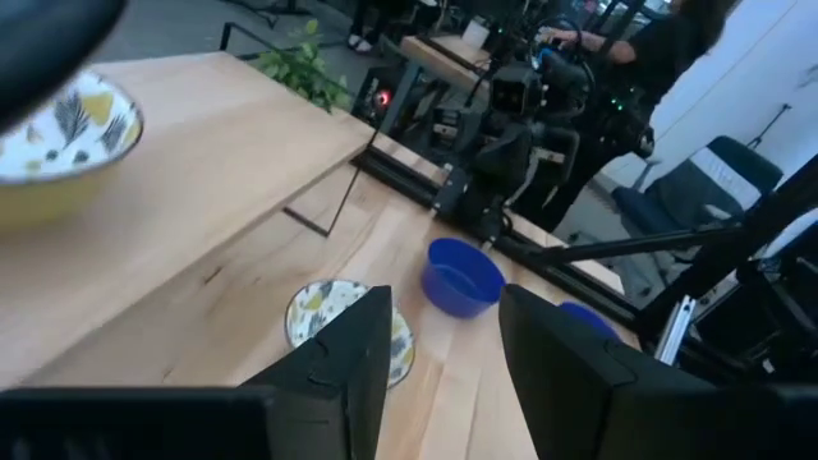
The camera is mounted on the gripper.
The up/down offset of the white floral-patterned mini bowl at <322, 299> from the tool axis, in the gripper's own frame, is 14.0 cm down.
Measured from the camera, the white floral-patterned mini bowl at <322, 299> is 40.0 cm away.
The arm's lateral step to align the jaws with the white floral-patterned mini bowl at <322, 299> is 9.7 cm to the left.
